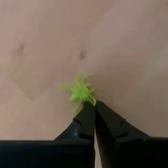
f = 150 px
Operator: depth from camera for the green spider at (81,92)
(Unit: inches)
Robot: about 4.3 inches
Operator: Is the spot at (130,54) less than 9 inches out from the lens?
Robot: yes
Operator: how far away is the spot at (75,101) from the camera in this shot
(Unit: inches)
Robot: about 4.4 inches
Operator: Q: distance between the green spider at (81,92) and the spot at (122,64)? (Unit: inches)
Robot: about 1.4 inches
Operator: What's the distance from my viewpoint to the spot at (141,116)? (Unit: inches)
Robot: about 4.1 inches
